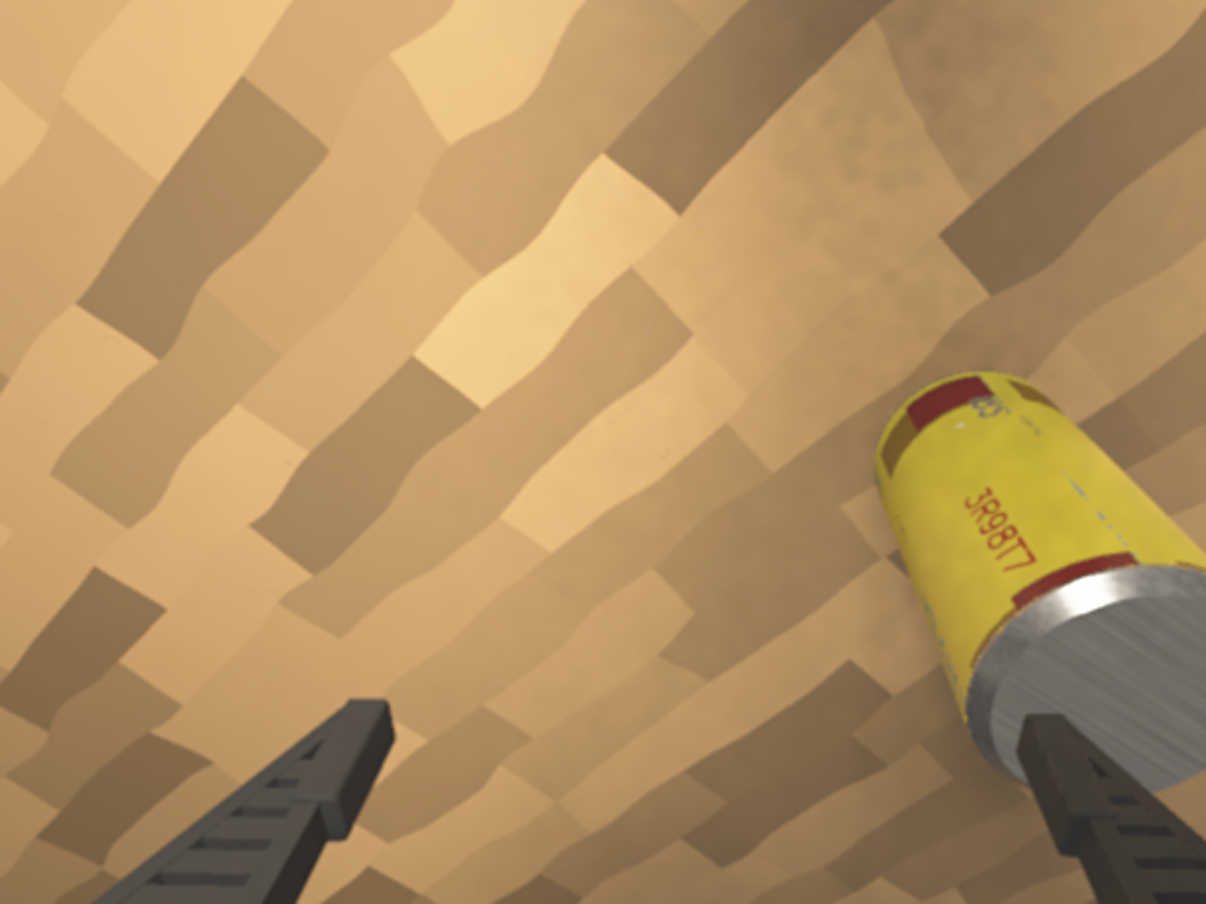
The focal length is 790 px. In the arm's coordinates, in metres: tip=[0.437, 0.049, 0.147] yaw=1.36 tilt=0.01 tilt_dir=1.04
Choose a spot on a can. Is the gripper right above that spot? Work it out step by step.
Can: at (1065, 586)
Where the gripper would land: (711, 386)
Offset right in the picture ≈ 0.072 m
Offset up in the picture ≈ 0.004 m
Picture right, in the arm's axes = (cos(yaw), sin(yaw)) = (cos(1.36), sin(1.36)) = (0.209, 0.978)
Picture up, in the arm's axes = (-sin(yaw), cos(yaw)) = (-0.978, 0.209)
Move = offset right · picture right + offset up · picture up = 0.072 · (0.209, 0.978) + 0.004 · (-0.978, 0.209) = (0.011, 0.071) m
New position = tip + move = (0.437, 0.049) + (0.011, 0.071) = (0.448, 0.120) m
Length of the move = √(0.011² + 0.071²) = 0.072 m
Lined up (within 0.02 m)? 0.072 ≥ 0.02, so no
